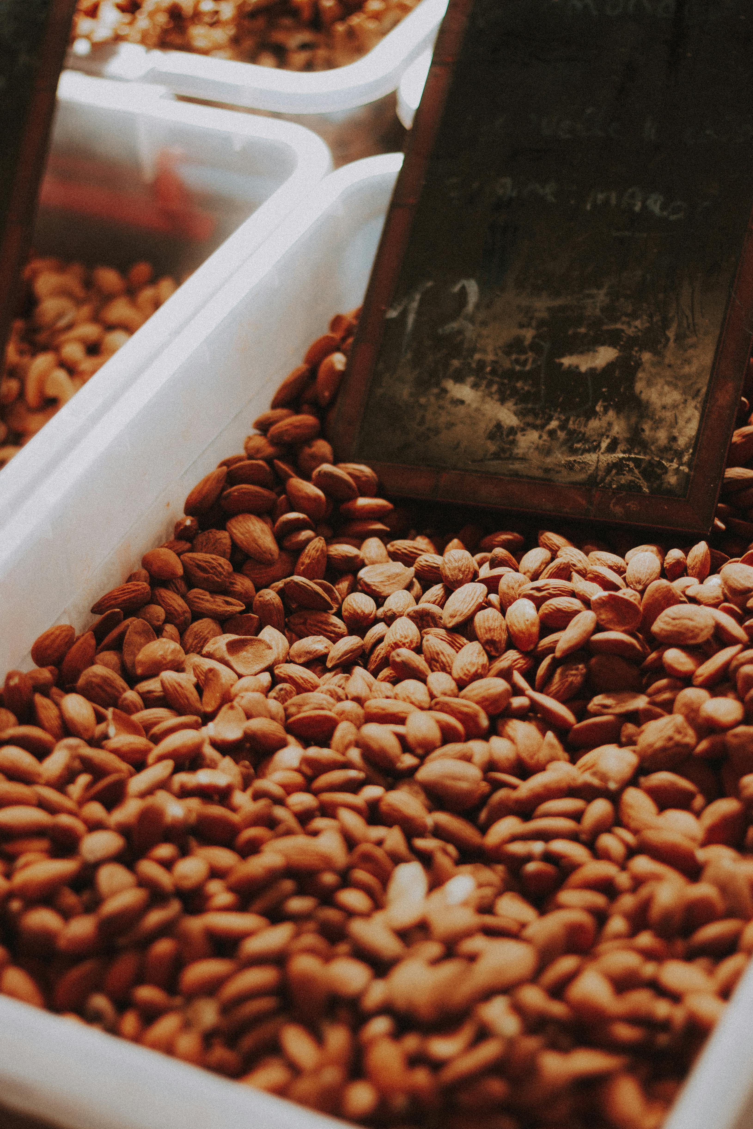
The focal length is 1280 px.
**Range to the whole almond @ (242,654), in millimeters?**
392 mm

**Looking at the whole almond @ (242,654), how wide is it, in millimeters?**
13 mm

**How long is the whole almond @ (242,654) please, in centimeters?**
2.5 cm

